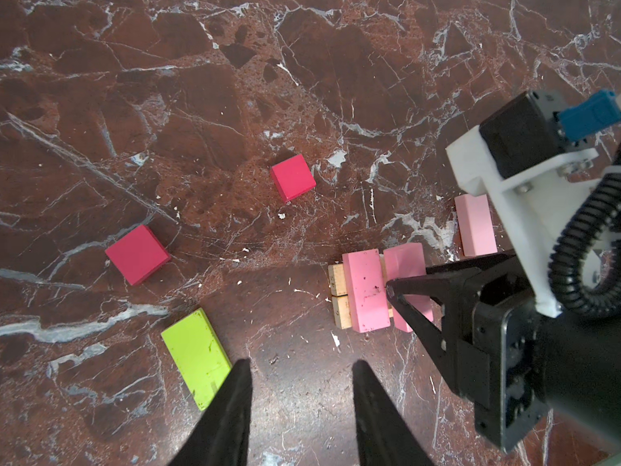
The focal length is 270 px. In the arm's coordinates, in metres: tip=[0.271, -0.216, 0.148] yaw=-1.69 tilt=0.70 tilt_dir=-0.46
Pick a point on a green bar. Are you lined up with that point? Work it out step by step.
Green bar: at (196, 355)
Going straight down, the gripper lands at: (257, 321)
Error right in the image ≈ -0.045 m
Error up in the image ≈ -0.018 m
Image right, in the arm's axes = (cos(yaw), sin(yaw)) = (cos(-1.69), sin(-1.69)) = (-0.119, -0.993)
Image up, in the arm's axes = (-sin(yaw), cos(yaw)) = (0.993, -0.119)
Move = error right * image right + error up * image up = -0.045 * (-0.119, -0.993) + (-0.018) * (0.993, -0.119) = (-0.013, 0.047) m
Goal = tip + move = (0.271, -0.216) + (-0.013, 0.047) = (0.258, -0.169) m
Length of the move = sqrt((-0.013)^2 + 0.047^2) = 0.049 m
Lined up (within 0.02 m)? 0.049 >= 0.02, so no
